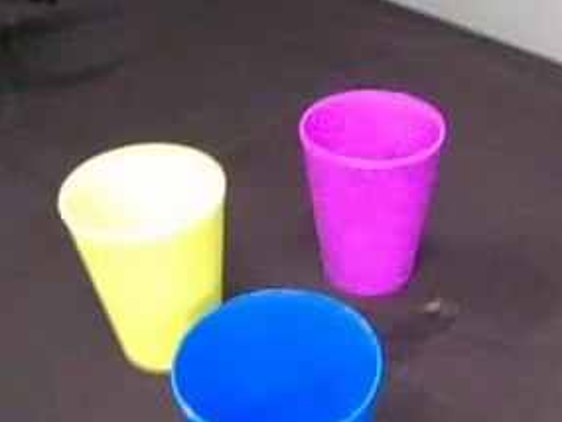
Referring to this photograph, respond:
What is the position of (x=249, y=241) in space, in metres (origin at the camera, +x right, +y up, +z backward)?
(-0.016, -0.017, -0.414)

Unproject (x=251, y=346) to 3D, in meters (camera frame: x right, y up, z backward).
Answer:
(-0.010, -0.046, -0.263)

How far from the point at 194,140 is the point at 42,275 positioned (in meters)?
0.141

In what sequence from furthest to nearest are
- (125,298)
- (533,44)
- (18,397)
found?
(533,44)
(18,397)
(125,298)

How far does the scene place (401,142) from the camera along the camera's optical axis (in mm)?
376

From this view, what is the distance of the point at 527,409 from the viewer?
31.3 cm

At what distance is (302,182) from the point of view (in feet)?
1.501

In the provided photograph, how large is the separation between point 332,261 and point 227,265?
0.058 metres

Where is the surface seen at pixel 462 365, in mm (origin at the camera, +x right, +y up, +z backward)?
(80, -68, -334)

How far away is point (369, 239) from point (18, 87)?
32.2 cm

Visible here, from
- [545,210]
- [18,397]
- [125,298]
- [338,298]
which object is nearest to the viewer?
[125,298]

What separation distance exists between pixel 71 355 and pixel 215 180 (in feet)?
0.363

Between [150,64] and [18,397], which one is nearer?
[18,397]

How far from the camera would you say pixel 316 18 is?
0.649 m

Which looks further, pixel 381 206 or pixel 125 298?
pixel 381 206

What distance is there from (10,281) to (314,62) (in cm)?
28.6

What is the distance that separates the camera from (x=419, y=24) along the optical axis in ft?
2.074

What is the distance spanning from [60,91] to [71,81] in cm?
1.5

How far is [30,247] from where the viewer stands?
418 millimetres

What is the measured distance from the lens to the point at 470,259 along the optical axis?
394 millimetres

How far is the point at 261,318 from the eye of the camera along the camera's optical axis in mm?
258

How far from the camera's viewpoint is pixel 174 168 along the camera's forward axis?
1.091ft

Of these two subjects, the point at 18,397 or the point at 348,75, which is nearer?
the point at 18,397
